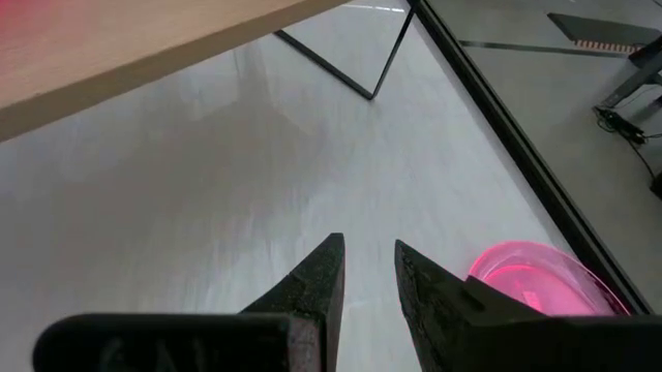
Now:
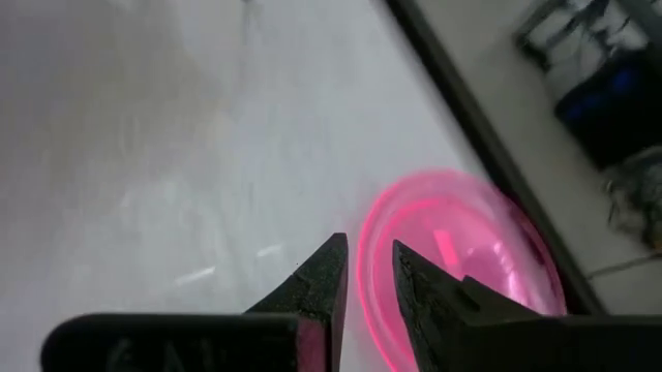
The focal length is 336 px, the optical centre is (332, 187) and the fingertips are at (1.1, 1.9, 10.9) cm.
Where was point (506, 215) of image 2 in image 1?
[591, 285]
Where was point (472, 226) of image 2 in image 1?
[558, 292]
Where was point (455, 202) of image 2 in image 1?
[542, 269]
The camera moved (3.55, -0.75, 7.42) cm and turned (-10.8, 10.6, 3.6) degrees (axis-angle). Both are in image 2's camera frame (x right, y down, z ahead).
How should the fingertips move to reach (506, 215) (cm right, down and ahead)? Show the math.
Same point in image 1: (591, 285)
Lens distortion: small, but the parallax is too slight for a reliable depth
Estimated depth ≈ 25.5 cm
Right of the camera = (x − centre x) × depth ÷ focal length = (506 − 332) × 25.5 ÷ 336 = 13.2 cm
Down from the camera = (y − centre y) × depth ÷ focal length = (215 − 187) × 25.5 ÷ 336 = 2.1 cm
Offset = (right, down, depth) − fingertips = (13.2, 2.1, 25.5) − (1.1, 1.9, 10.9) = (12.1, 0.2, 14.6) cm
Would closing now pinch that exact spot? no
